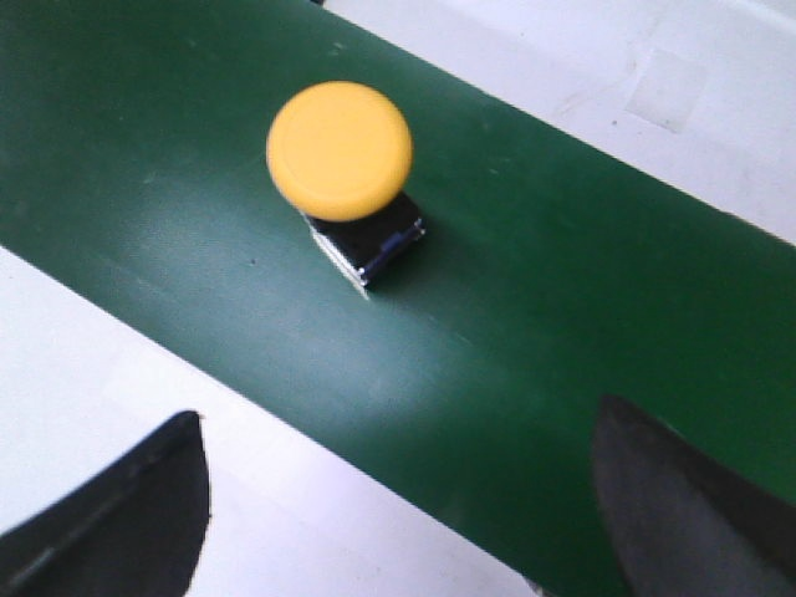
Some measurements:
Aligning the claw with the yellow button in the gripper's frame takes 1.7 cm left and 4.9 cm up.
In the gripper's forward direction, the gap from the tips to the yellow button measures 5.9 cm.
